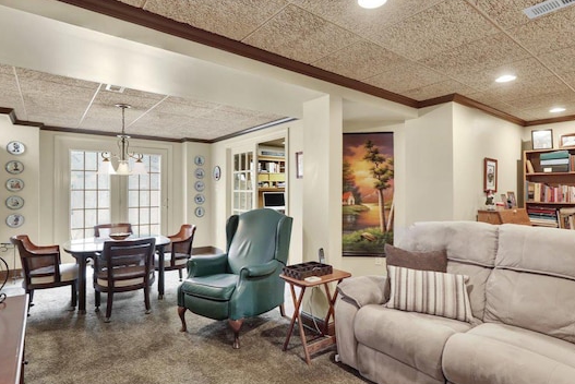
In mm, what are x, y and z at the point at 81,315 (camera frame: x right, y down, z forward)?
(-2119, 1278, 3661)

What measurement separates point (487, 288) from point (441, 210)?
1.64 m

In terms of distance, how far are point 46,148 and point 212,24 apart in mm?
4929

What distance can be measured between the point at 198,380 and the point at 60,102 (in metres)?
3.64

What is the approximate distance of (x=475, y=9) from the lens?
2017mm

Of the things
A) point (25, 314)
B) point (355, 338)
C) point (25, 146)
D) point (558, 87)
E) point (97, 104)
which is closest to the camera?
point (25, 314)

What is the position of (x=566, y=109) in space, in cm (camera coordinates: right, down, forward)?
(358, -105, 427)

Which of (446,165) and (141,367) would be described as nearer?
(141,367)

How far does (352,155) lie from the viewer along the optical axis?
15.0 feet

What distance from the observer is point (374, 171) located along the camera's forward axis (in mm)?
4503

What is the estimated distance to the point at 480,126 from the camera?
414cm

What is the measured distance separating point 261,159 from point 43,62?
11.8 ft

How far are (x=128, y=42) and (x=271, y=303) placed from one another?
7.77ft

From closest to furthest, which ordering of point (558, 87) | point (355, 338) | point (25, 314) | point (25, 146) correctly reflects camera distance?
point (25, 314)
point (355, 338)
point (558, 87)
point (25, 146)

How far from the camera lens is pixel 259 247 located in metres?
3.49

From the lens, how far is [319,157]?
332 centimetres

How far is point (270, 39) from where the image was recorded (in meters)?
2.49

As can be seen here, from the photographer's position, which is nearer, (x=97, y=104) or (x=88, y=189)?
(x=97, y=104)

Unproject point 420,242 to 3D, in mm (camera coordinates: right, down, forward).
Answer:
(1052, 400, 2675)

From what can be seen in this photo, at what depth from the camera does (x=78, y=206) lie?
20.3ft

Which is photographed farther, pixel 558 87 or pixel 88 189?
pixel 88 189

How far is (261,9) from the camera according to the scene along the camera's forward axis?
6.81ft

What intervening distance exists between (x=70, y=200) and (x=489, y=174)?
21.3ft
